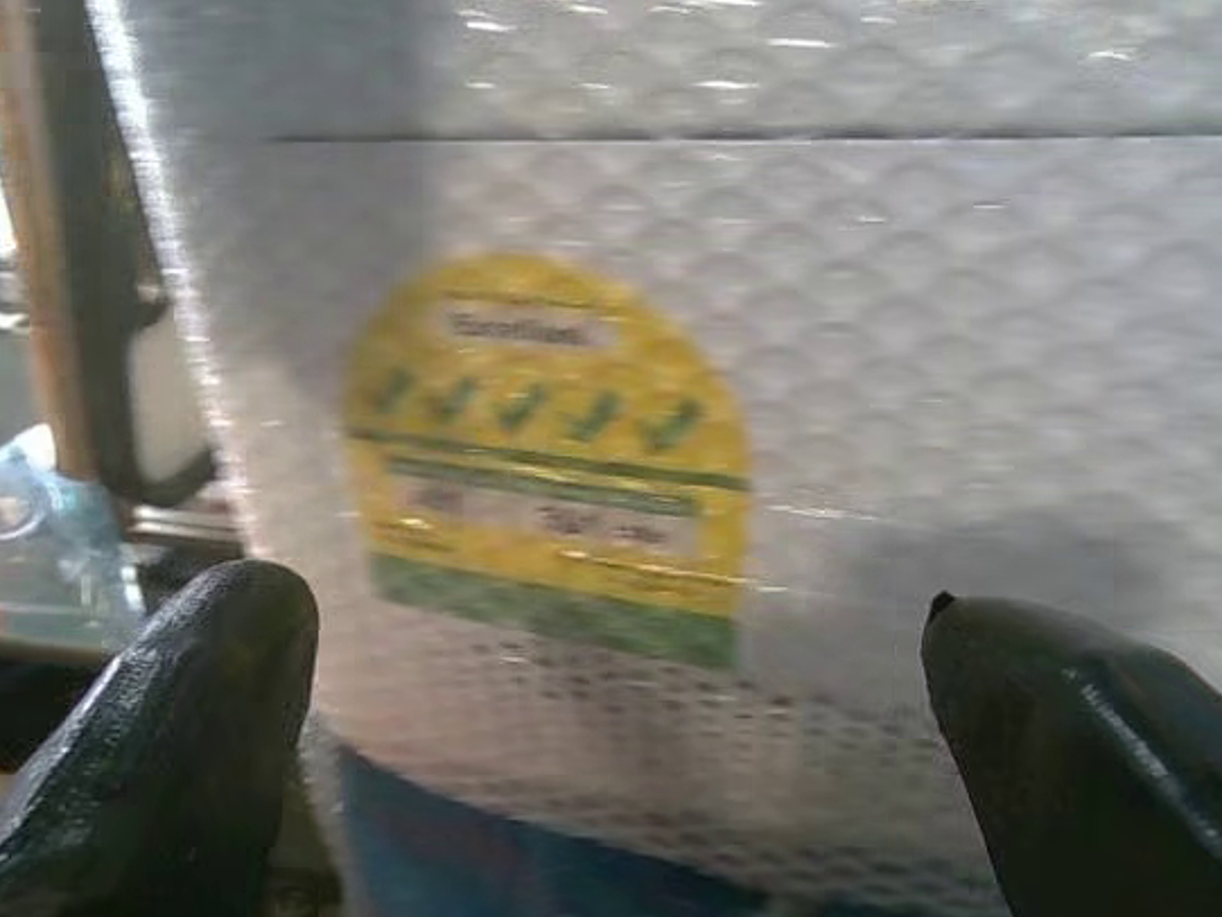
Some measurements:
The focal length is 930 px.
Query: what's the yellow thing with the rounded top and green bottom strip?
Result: A sticker or label
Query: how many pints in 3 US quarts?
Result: 6 pints
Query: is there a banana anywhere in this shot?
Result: No, no banana visible
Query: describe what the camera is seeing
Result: Two dark gripper fingers are in front of a pale, bubble-textured wrapped surface with a blurry yellow and green label on it.
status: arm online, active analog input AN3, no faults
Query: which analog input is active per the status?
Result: The active analog input is AN3.
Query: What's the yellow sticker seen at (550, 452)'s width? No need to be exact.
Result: 0.08 meters.
